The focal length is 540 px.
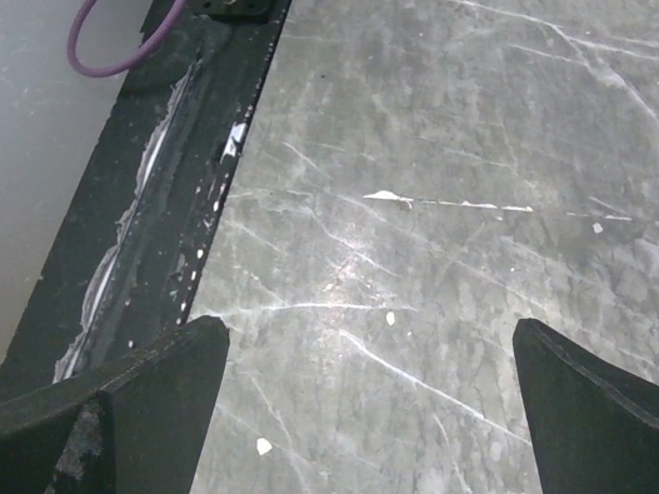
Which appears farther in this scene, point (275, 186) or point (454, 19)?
point (454, 19)

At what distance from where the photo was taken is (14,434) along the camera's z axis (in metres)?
0.075

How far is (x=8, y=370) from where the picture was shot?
0.378 m

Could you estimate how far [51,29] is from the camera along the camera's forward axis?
1.721ft

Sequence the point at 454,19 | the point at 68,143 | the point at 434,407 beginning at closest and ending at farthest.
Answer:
the point at 434,407 < the point at 454,19 < the point at 68,143

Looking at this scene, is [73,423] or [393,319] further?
[393,319]

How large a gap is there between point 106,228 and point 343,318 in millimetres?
191

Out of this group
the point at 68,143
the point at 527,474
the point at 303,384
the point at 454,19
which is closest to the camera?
the point at 527,474

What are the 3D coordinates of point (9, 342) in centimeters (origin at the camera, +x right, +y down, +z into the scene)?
(-21.6, 6.5, 38.9)

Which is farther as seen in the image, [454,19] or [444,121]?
[454,19]

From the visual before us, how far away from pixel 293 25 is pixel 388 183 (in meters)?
0.180

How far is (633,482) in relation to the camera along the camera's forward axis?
0.073 meters

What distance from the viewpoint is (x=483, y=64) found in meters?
0.403

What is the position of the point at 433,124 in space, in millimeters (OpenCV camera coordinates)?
(76, -88, 390)

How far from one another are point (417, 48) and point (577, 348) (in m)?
0.357

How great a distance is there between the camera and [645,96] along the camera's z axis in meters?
0.359

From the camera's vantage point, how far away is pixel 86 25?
1.693 ft

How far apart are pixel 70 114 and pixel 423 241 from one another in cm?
31.5

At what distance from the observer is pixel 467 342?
31.7cm

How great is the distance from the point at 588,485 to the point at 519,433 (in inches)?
8.54

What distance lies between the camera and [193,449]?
0.431 ft

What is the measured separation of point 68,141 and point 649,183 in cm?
43.4

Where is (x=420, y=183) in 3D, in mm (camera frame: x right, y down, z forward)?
(64, -44, 372)
